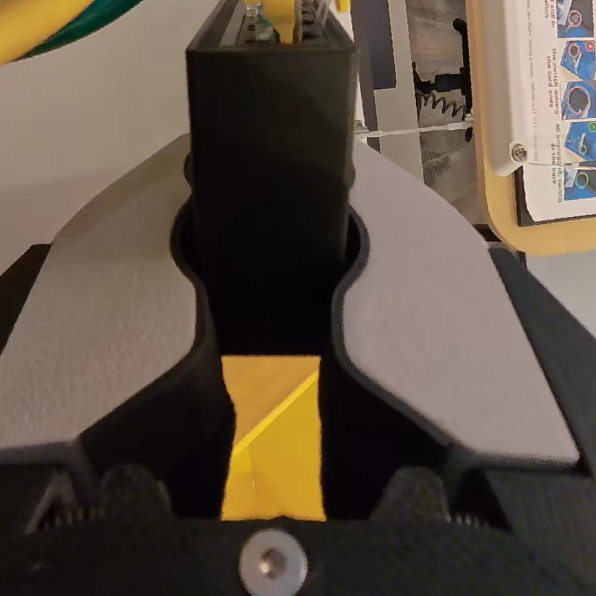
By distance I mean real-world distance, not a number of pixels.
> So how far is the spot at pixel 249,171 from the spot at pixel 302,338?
Roughly 3.2 centimeters in a straight line.
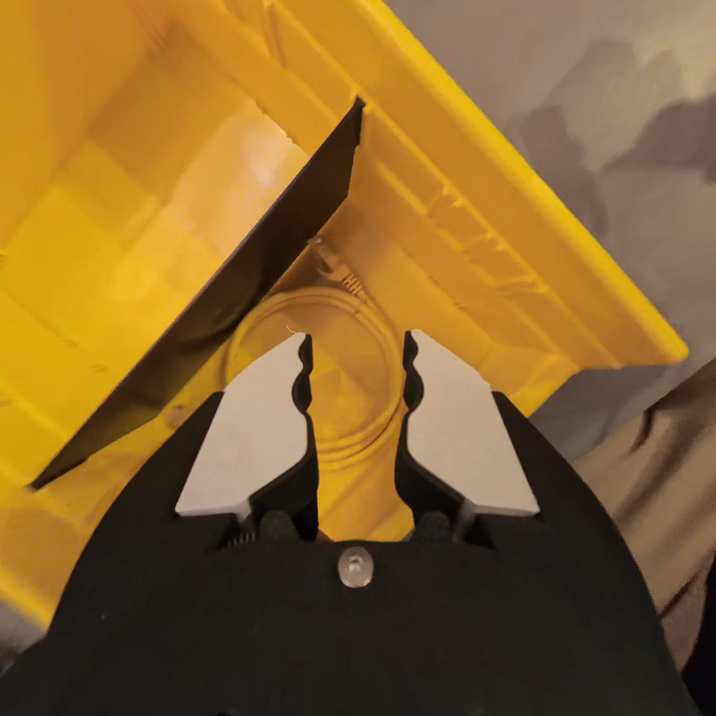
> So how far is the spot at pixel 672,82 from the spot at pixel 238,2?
Roughly 23.9 centimeters in a straight line.
